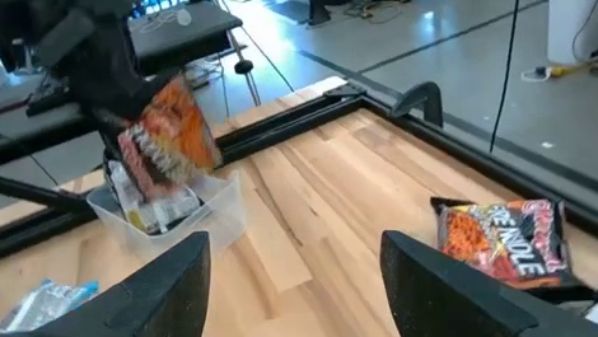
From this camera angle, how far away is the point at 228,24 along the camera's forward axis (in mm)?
950

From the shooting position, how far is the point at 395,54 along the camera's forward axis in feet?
10.519

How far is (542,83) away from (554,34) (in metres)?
0.317

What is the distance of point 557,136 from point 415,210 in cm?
177.6

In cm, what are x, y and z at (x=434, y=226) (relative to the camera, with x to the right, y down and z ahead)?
(15.0, 6.5, 47.4)

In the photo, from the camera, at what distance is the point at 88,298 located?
440 millimetres

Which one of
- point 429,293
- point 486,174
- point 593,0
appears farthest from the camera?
point 593,0

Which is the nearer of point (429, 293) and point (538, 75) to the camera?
point (429, 293)

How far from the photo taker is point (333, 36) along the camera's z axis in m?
3.957

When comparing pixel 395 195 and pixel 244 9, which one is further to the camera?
pixel 244 9

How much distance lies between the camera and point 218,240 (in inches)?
19.75

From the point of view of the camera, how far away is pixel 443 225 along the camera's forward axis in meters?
0.431

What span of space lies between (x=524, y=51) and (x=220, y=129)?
2610 mm

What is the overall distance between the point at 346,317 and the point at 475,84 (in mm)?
2445

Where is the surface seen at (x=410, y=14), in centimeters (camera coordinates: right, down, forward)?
(102.7, -143.4, 395.7)

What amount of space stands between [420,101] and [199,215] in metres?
0.406

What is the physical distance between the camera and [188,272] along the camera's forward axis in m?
0.080

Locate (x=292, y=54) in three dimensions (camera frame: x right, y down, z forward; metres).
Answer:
(-0.071, -1.039, 3.773)

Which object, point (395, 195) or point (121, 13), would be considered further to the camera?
point (395, 195)

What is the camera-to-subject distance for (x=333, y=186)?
57.7 centimetres

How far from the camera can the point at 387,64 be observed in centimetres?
308.5

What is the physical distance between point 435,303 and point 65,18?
382mm

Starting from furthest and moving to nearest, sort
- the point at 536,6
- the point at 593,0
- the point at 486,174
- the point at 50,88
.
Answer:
the point at 536,6 → the point at 593,0 → the point at 50,88 → the point at 486,174
